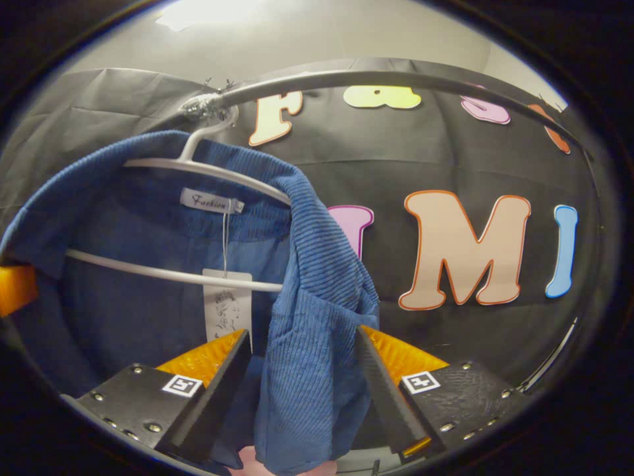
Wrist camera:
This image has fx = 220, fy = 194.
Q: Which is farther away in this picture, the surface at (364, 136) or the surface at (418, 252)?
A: The surface at (364, 136) is deeper.
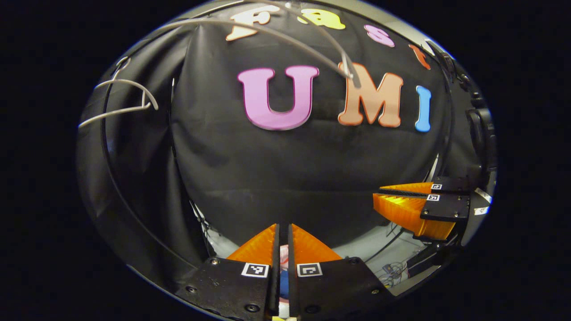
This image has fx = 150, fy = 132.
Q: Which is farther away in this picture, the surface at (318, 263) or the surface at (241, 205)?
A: The surface at (241, 205) is deeper.
